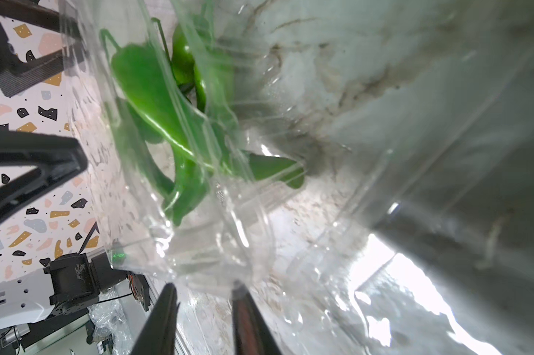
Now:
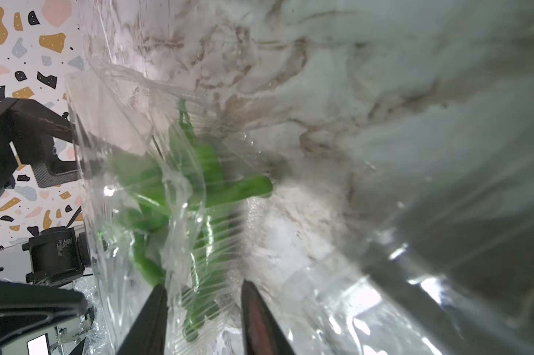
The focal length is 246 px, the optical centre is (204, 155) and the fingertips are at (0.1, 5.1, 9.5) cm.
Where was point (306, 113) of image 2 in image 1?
[287, 109]
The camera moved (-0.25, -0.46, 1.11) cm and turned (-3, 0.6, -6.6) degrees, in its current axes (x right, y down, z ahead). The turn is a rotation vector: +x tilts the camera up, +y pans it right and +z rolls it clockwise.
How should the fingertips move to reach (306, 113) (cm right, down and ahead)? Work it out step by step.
In image 1: (287, 109)
Lens distortion: small
With the camera's turn undone = (287, 109) rotated by (3, -0.6, 6.6) degrees = (290, 106)
Parallax in x = 290 - 306 = -16 px
Pixels from centre = 290 - 204 = 86 px
Depth = (focal length · move right - pixels from centre · move ahead) / parallax = (246 · (-0.25) - 86 · 1.11) / (-16) = (-61.5 - 95.46) / (-16) = -156.96 / (-16) = 9.8 cm
Right of the camera = (x - centre x) · depth / focal length = (306 - 204) · 9.8 / 246 = 4.1 cm
Down from the camera = (y - centre y) · depth / focal length = (113 - 155) · 9.8 / 246 = -1.7 cm
From the fingertips = (right, down, depth) - fingertips = (4.1, -1.7, 9.8) - (0.1, 5.1, 9.5) = (4.0, -6.8, 0.3) cm
Is that point where the fingertips would close? no
